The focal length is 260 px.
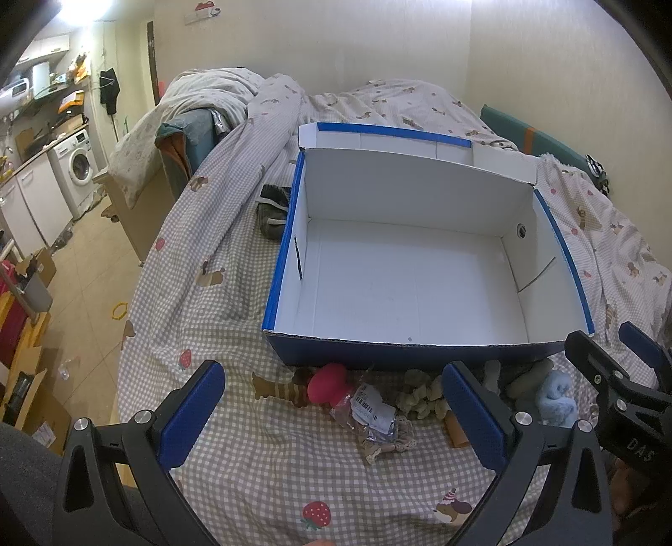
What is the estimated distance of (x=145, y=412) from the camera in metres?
0.062

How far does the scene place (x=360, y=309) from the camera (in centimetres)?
31.0

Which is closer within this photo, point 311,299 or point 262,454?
point 262,454

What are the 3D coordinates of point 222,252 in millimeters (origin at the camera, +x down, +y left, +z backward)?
(-52, 174, -379)

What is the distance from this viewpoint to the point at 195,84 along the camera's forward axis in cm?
65.6

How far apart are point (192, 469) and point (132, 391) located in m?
0.150

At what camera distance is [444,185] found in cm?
30.6

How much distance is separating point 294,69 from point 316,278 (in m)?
1.562

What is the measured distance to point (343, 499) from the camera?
15.6 cm

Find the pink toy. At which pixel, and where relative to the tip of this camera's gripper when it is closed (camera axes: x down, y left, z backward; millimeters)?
[326,384], offset (53, 6, -87)

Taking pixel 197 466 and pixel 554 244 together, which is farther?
pixel 554 244

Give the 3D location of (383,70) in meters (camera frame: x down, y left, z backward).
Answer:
(-1.380, -0.320, -1.212)

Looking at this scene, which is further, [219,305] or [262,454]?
[219,305]

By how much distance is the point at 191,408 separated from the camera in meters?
0.075

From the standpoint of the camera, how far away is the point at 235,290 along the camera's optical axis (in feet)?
1.105

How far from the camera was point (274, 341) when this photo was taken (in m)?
0.184

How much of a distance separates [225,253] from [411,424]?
0.348 metres

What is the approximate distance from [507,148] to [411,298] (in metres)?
1.038
